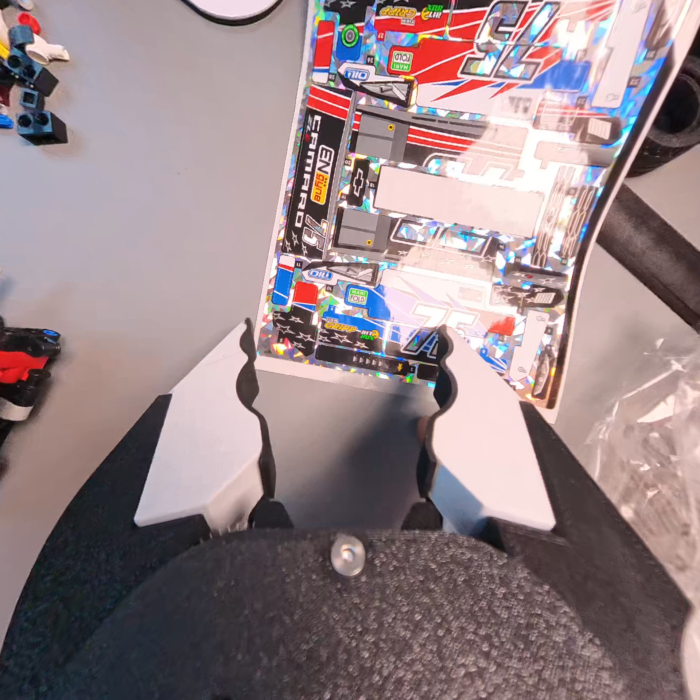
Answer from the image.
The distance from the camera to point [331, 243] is 150 mm.
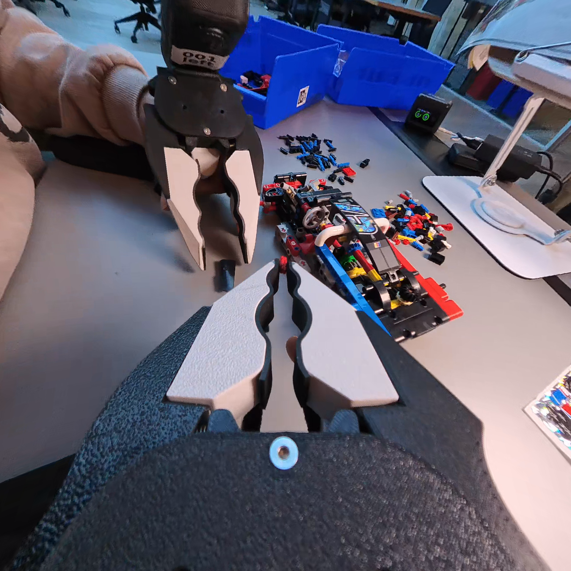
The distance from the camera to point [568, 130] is 2693 mm.
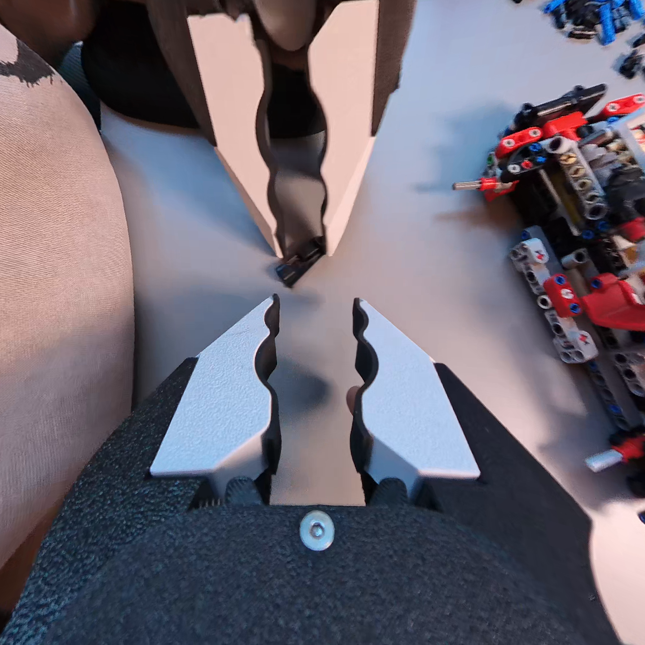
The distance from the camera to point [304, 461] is 156 mm.
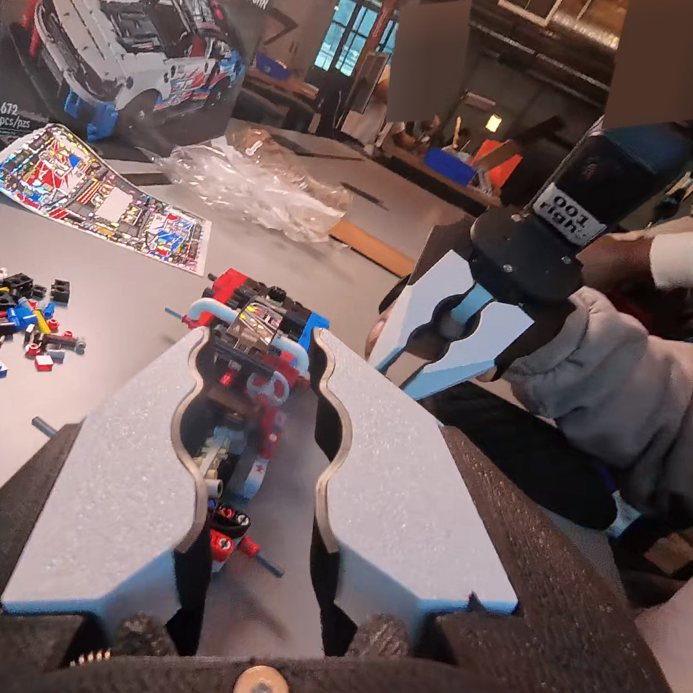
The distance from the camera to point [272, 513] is 245 mm.
